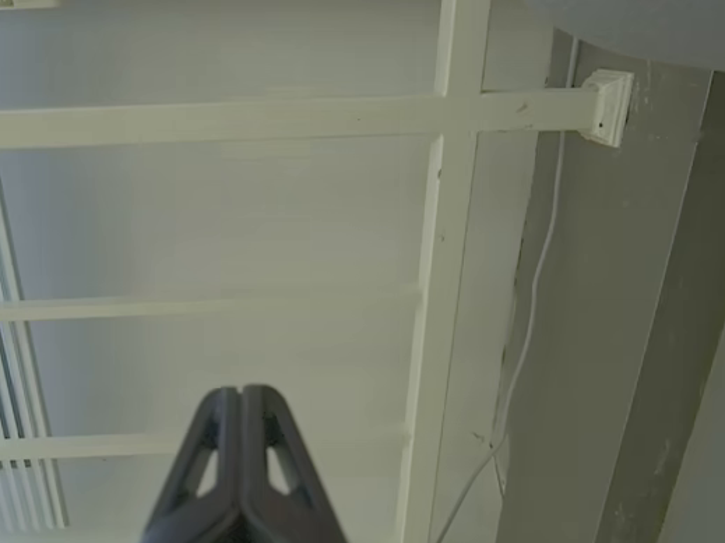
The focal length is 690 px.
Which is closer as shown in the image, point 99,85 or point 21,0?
point 21,0

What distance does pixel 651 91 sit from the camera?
70.5 cm

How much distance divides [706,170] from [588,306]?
0.644ft

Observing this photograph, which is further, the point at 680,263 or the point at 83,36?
the point at 83,36

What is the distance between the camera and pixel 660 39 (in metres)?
0.333

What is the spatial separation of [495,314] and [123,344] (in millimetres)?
571

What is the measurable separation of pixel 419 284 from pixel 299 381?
14.12 inches

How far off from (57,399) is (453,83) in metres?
0.740

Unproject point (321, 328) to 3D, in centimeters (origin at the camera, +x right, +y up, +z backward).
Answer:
(-6.3, -9.1, -108.0)

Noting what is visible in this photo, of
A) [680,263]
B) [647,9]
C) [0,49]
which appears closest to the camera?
[647,9]

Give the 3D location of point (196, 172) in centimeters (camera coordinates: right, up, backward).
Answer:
(-22.9, 13.8, -94.9)

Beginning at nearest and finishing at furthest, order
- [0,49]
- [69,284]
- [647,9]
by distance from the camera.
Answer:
[647,9]
[0,49]
[69,284]

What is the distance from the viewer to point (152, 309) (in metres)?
0.743

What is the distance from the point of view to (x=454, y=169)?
30.25 inches

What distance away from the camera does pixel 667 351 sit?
74.3 cm

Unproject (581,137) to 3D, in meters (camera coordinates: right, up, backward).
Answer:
(0.231, 0.141, -0.823)

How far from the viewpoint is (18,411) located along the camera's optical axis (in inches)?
36.02

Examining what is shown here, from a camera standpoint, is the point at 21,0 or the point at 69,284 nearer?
the point at 21,0

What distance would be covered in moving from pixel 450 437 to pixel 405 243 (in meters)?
0.331

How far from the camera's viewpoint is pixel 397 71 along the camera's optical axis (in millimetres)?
969

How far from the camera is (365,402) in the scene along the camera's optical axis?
3.722 ft

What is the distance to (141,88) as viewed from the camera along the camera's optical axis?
895 millimetres

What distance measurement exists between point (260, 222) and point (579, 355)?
0.452 metres
